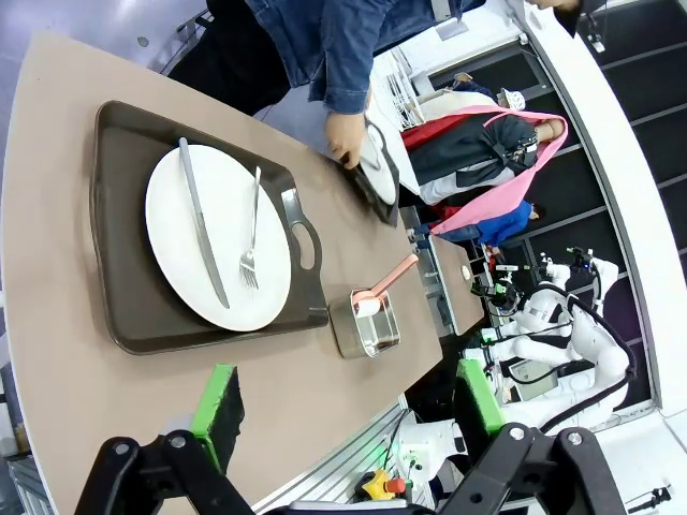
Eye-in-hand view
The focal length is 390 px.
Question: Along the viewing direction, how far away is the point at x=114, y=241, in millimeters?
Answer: About 354 mm.

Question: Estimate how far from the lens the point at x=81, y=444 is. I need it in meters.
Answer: About 0.255 m.

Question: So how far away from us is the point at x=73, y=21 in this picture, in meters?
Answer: About 1.164 m.

